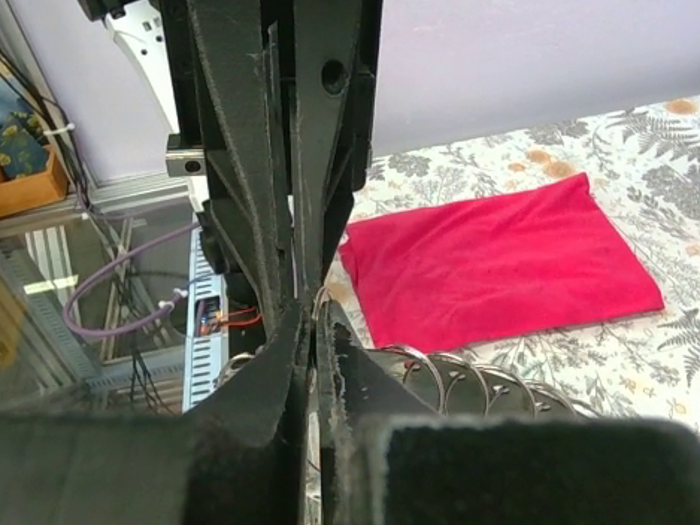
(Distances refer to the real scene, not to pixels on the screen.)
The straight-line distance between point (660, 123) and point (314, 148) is 81 cm.
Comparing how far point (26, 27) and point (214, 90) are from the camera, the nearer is point (214, 90).
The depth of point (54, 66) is 74 cm.
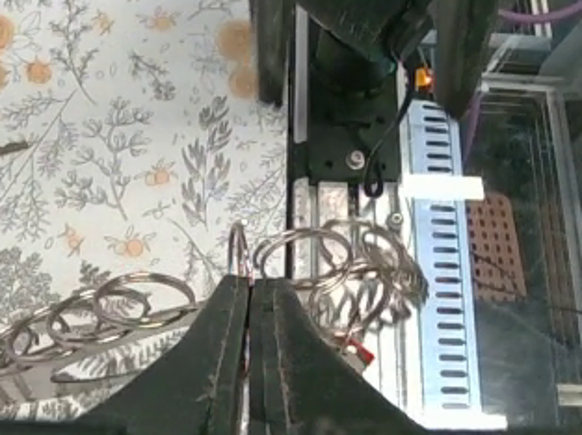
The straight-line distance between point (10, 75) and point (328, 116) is 25 cm.
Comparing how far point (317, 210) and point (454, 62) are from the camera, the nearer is point (454, 62).
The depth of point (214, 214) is 53 cm.
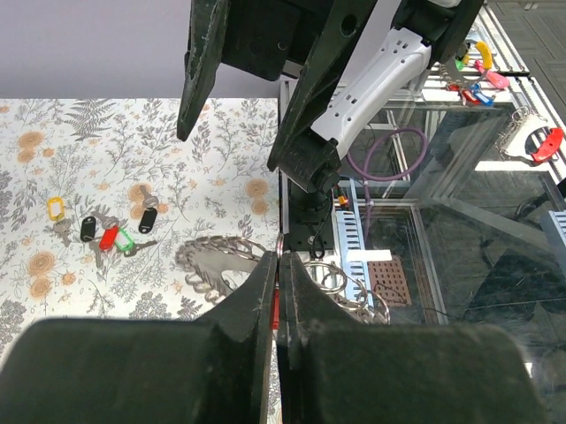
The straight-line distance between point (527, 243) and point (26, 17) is 97 cm.
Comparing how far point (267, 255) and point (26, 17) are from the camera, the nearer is point (267, 255).
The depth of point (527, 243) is 57 cm.
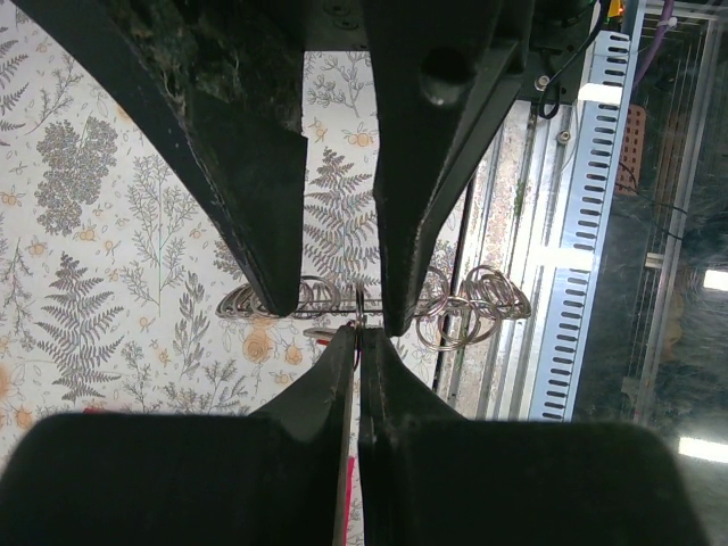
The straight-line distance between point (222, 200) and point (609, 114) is 43 cm.
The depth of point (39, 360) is 47 cm.
